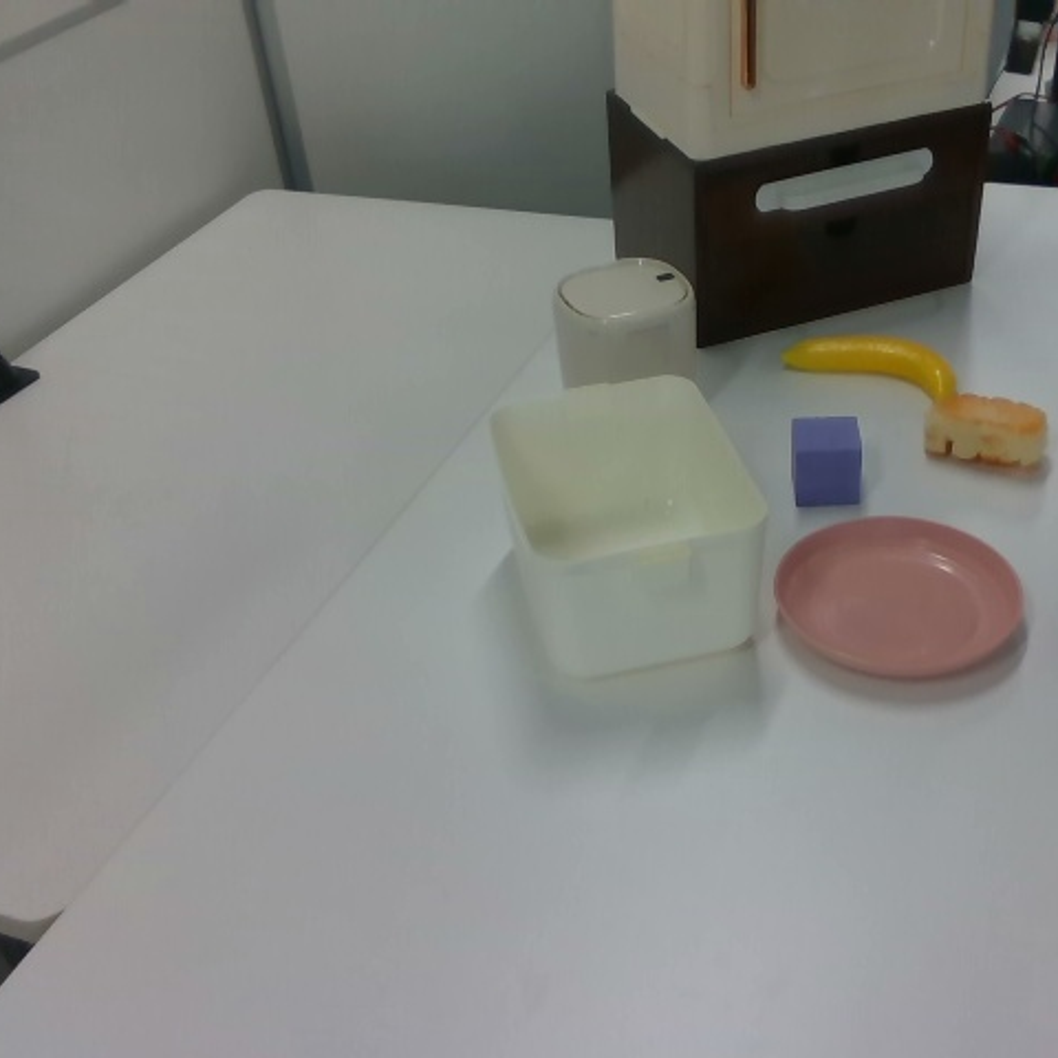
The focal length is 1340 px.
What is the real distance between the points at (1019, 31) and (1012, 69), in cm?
2.8
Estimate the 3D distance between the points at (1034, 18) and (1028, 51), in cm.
2.4
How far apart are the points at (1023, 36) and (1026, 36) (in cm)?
0.2
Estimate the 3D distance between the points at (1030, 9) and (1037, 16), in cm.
0.9
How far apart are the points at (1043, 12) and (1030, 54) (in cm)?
3.5
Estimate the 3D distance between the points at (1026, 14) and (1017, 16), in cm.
1.6
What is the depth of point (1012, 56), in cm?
98.8
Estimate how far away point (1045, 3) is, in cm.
95.0
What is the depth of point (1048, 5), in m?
0.95
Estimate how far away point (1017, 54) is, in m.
0.99
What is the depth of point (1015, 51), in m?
0.99
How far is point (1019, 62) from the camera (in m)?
0.99
